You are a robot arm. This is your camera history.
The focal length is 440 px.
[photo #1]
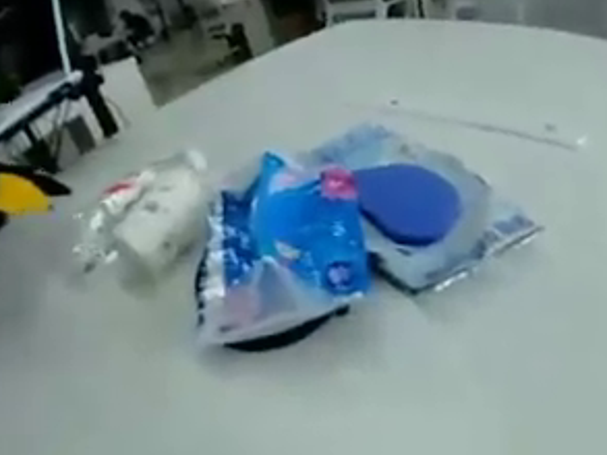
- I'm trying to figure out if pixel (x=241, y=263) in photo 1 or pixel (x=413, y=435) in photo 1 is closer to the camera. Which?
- Going with pixel (x=413, y=435) in photo 1.
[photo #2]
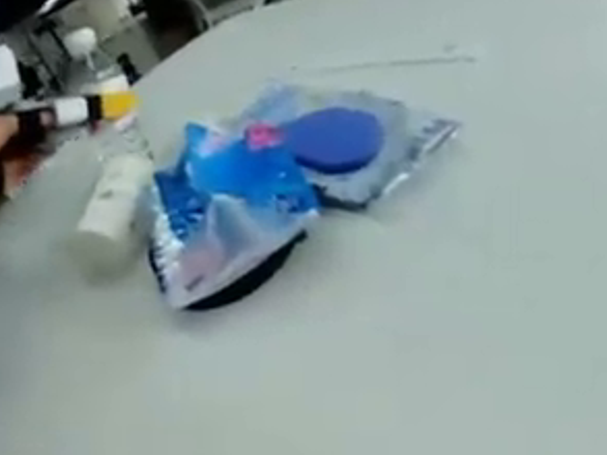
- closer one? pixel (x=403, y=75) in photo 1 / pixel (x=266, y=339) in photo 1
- That's pixel (x=266, y=339) in photo 1.
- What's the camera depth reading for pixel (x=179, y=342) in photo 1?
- Around 27.8 cm.
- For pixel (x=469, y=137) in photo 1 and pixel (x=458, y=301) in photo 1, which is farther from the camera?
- Pixel (x=469, y=137) in photo 1 is further.
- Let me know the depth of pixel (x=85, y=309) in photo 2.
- I'd estimate 30.8 cm.
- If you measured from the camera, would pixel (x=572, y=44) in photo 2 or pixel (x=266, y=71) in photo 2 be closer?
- Pixel (x=572, y=44) in photo 2, by the look of it.
